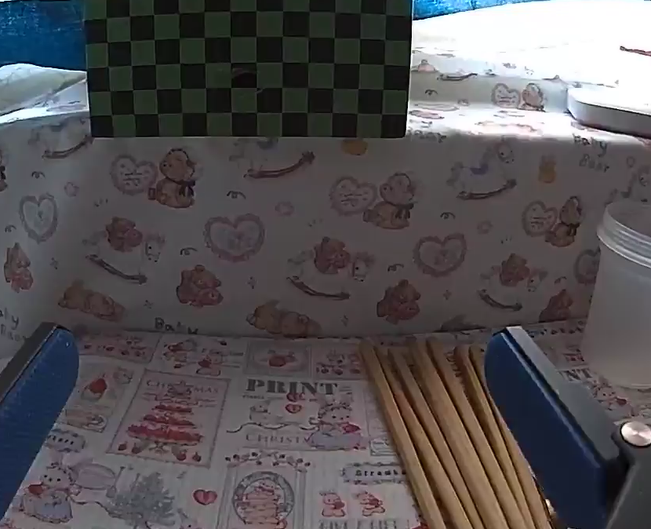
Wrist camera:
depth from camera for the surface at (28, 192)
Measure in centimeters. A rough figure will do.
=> approx. 27 cm
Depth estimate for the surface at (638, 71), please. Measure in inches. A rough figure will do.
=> approx. 15 in
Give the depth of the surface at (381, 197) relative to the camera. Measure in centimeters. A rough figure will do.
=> approx. 29 cm
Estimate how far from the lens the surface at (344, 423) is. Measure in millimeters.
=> approx. 259 mm
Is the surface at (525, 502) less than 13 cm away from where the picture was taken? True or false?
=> false
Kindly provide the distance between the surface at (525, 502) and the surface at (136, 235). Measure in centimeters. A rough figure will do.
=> approx. 27 cm
